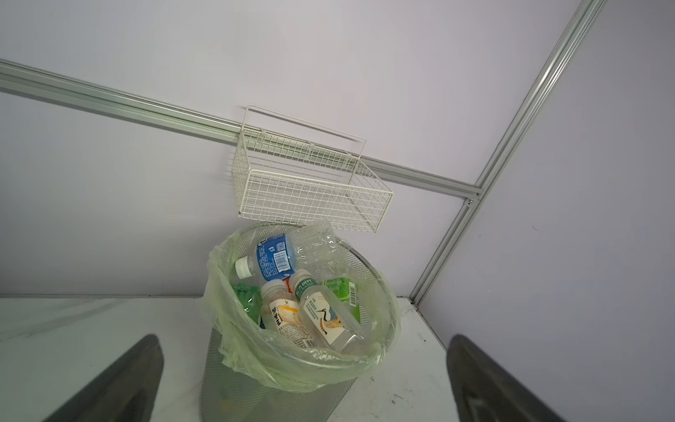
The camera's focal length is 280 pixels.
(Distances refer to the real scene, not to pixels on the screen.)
Checking: how far is the spot at (510, 88) from the spot at (436, 405)? Roughly is fine.
=> 0.72 m
Where along the depth axis is the spot at (436, 337), counting from the camera? Roughly is fine.
=> 0.90 m
Q: distance between the spot at (10, 111) and the spot at (603, 95)? Roughly is fine.
=> 1.12 m
Distance of the spot at (603, 95) from camera < 1 m? Write 1 for yes and 0 for no.
=> 1
How far does the spot at (436, 405) lie from the point of view of this shot? Roughly is fine.
=> 0.69 m
Is the camera closer to the spot at (510, 88) than to the spot at (464, 345)? Write 1 for yes and 0 for no.
=> 0
What distance is there between the spot at (436, 337) and the spot at (412, 357)? Roughly is fine.
=> 0.16 m
The spot at (412, 357) or the spot at (10, 111): which one is farther away from the camera?
=> The spot at (412, 357)
